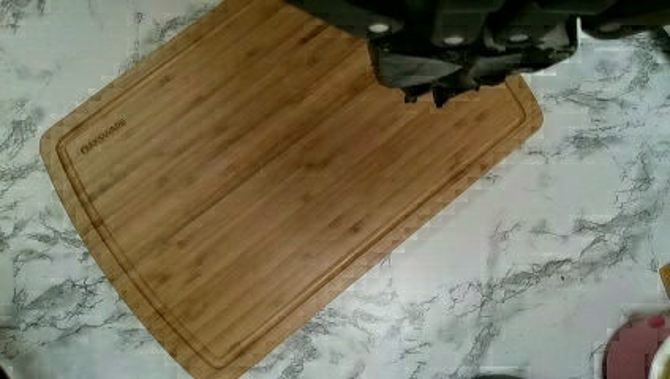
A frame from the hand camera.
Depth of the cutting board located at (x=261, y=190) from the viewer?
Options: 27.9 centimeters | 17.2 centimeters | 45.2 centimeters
45.2 centimeters
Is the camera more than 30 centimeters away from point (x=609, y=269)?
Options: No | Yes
Yes
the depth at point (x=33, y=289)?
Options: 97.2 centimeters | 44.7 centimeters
44.7 centimeters
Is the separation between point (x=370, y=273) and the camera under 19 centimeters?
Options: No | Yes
No
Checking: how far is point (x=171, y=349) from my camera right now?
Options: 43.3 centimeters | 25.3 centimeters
43.3 centimeters
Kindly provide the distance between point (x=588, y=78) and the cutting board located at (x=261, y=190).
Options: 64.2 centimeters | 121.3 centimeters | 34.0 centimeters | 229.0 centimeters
34.0 centimeters
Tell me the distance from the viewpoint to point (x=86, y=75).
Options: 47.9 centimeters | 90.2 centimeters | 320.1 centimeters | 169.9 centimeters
47.9 centimeters
